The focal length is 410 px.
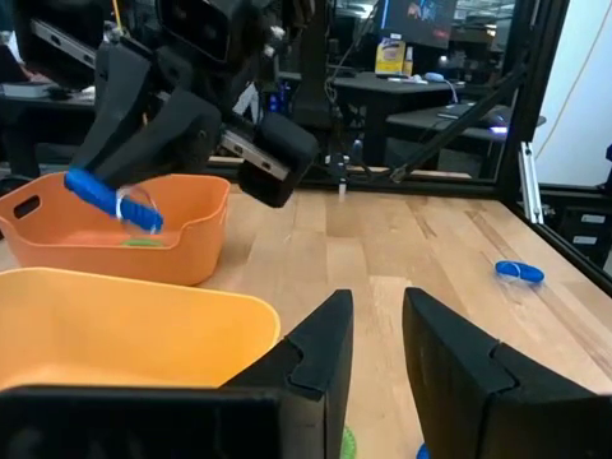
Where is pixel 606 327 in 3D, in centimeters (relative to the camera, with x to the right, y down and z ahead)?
(30.4, 9.9, 39.2)

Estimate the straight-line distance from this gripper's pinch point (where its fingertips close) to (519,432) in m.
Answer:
0.061

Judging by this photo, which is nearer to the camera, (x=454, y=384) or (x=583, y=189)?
(x=454, y=384)

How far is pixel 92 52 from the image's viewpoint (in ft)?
0.844

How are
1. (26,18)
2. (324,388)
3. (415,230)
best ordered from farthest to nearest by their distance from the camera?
(415,230) > (26,18) > (324,388)

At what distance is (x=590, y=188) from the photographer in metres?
0.792

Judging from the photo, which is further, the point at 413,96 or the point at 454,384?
the point at 413,96

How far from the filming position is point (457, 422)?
6.6cm

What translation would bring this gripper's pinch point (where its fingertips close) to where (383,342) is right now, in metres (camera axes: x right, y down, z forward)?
(0.050, 0.079, 0.251)

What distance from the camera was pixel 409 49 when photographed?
1800 mm

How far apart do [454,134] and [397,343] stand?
0.498m

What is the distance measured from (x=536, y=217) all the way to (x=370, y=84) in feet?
3.037

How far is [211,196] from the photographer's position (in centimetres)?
51.1

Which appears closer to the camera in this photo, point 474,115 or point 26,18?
point 26,18

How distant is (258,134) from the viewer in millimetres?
263

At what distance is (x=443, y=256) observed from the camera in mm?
526

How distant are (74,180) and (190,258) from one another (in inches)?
8.57

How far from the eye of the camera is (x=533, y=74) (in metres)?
0.662

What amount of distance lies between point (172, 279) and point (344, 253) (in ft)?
0.685

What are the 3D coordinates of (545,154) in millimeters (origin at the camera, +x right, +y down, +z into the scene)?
(1725, -539, 2845)

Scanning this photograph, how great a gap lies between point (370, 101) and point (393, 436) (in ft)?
4.131

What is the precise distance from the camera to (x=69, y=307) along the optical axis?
0.965ft

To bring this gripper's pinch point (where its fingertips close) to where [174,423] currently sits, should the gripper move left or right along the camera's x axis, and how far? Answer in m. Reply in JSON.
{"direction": "left", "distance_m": 0.030}

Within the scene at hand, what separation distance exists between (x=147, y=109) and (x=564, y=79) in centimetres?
319.2

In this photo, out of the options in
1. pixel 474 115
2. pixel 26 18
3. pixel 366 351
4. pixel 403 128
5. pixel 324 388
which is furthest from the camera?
pixel 403 128

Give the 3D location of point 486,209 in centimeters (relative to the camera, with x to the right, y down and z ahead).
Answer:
(32.3, -3.5, 71.5)

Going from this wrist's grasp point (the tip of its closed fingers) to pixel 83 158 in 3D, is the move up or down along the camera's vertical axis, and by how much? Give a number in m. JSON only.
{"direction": "up", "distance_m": 0.055}
